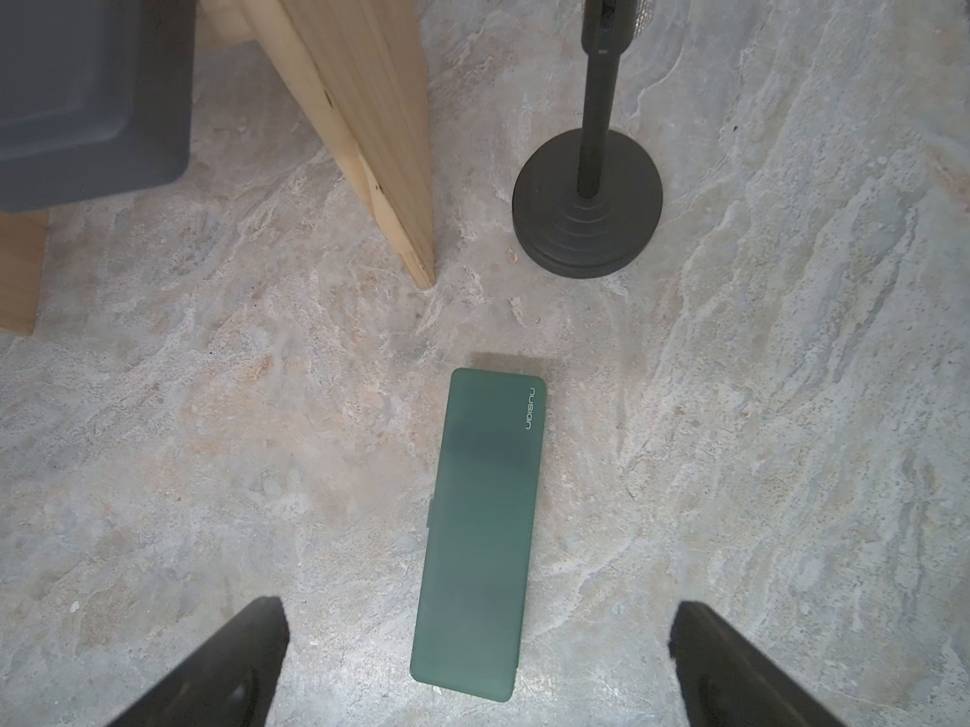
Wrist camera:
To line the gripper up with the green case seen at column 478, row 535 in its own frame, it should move 0.1 cm left and 12.5 cm down.
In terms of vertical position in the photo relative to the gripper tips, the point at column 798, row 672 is further down.
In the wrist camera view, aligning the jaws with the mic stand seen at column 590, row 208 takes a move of 8.2 cm right and 6.2 cm up.
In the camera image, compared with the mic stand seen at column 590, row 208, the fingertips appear lower.
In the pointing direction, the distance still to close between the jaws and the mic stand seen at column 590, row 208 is 26.6 cm.
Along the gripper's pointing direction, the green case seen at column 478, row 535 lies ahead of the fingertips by 14.7 cm.
